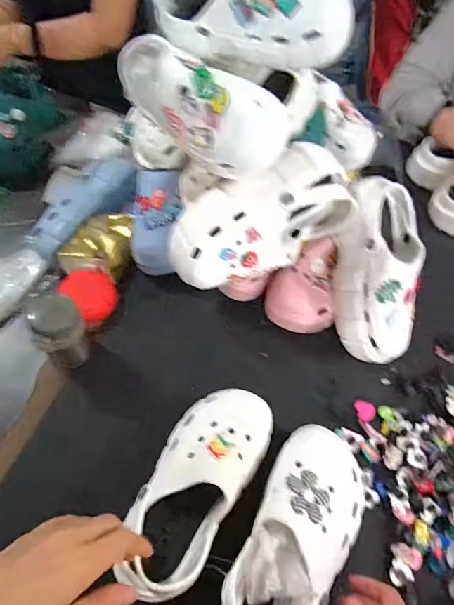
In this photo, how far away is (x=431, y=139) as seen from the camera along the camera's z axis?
0.771 m

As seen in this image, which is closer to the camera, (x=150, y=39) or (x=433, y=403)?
(x=150, y=39)

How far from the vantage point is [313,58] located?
19.60 inches

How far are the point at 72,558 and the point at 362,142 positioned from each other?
2.541 feet

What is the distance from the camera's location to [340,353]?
635 millimetres

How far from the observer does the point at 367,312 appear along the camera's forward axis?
563 millimetres

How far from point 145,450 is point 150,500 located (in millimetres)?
120

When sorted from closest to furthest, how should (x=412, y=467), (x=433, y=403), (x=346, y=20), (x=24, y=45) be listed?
(x=346, y=20) < (x=412, y=467) < (x=433, y=403) < (x=24, y=45)

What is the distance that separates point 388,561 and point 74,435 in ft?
1.420

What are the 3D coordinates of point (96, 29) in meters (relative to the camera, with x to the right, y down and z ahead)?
(-0.295, -0.620, 0.930)

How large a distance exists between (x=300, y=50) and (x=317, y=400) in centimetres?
45.3

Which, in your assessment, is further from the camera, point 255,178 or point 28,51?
point 28,51

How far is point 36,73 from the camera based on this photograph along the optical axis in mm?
982

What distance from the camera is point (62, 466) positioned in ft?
1.807

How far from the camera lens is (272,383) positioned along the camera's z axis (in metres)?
0.595

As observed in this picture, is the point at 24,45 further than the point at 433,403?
Yes

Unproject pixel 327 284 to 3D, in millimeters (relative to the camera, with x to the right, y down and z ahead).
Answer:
(151, -27, 617)

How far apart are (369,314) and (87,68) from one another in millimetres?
902

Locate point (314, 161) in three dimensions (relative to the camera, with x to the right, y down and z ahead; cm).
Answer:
(11.5, -18.6, 54.0)

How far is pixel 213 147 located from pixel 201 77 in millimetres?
74

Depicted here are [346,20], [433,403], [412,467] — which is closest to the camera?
[346,20]

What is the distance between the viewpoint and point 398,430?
563 mm

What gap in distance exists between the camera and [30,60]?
970 mm
